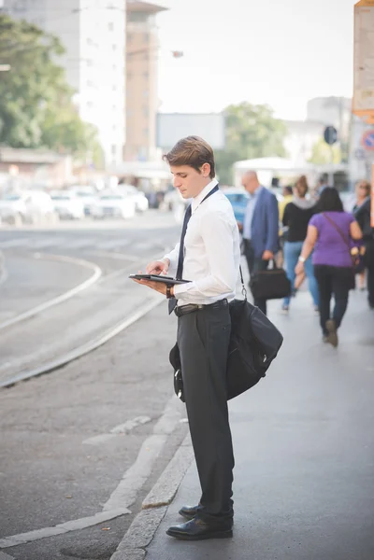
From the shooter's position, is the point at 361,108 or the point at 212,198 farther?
the point at 361,108

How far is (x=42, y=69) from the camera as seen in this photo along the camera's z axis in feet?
250

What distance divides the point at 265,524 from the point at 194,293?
1117mm

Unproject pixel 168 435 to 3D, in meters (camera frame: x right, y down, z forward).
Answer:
(-0.12, 1.05, 7.66)

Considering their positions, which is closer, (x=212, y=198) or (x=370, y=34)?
(x=212, y=198)

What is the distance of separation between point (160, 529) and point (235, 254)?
4.23 feet

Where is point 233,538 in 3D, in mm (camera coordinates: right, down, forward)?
(201, 1125, 4949)

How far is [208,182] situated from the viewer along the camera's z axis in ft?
16.5

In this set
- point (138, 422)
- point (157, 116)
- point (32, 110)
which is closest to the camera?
point (138, 422)

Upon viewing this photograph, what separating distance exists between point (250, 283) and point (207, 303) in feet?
21.4

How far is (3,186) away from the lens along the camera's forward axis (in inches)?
3091

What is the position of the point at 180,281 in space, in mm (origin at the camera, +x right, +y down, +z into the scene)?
(-26, 6, 4891)

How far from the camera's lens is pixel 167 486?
5.89 meters

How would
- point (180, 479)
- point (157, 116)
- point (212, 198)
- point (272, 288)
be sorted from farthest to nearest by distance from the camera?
point (157, 116), point (272, 288), point (180, 479), point (212, 198)

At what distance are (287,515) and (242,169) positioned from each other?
74.1m

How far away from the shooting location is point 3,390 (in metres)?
9.51

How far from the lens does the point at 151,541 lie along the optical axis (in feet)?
16.2

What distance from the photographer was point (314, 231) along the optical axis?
1151cm

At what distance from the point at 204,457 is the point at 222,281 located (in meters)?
0.81

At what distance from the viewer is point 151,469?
6.71 meters

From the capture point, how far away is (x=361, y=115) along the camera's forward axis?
7.45 m

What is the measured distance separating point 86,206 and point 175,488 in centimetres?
5805

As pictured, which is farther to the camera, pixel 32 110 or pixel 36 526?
pixel 32 110
